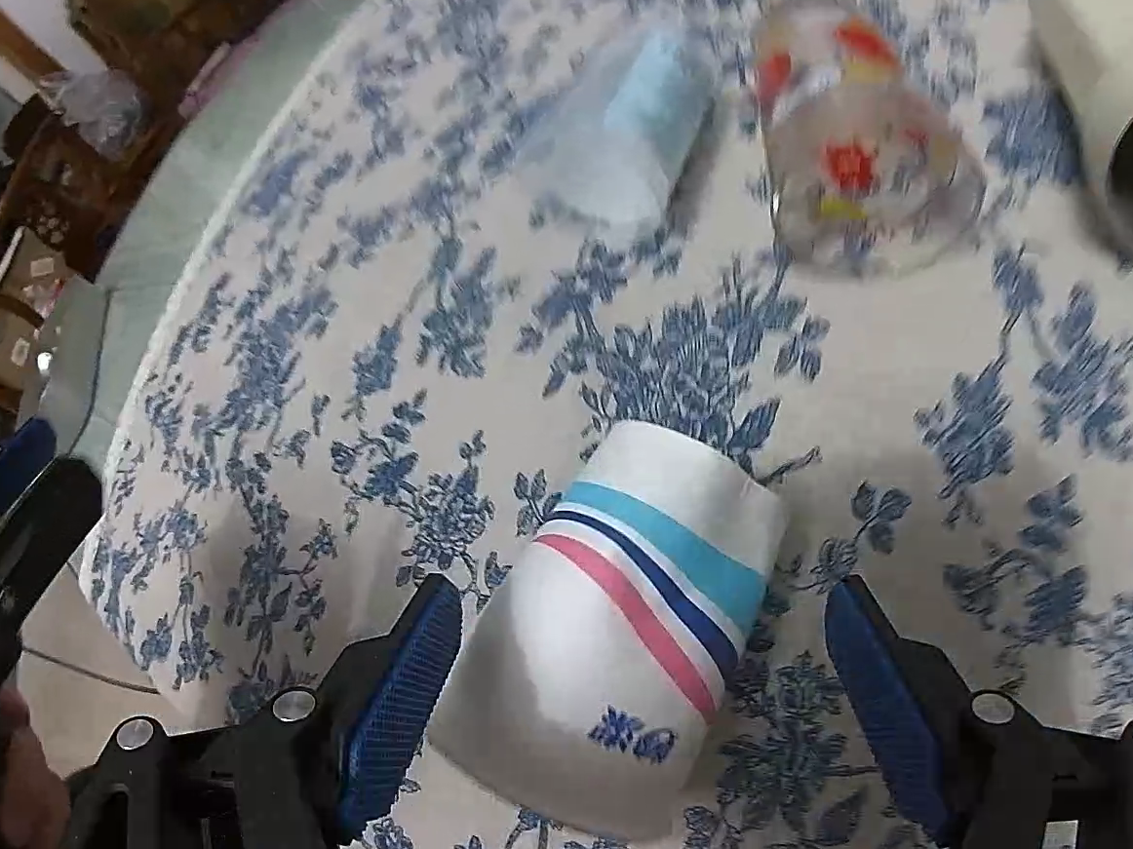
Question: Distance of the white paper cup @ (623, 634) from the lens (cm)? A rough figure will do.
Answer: 12 centimeters

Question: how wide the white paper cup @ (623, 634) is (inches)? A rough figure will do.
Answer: 2 inches

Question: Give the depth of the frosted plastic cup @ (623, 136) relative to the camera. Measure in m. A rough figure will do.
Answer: 0.18 meters

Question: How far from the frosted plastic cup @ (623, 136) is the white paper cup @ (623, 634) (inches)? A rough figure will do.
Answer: 6 inches

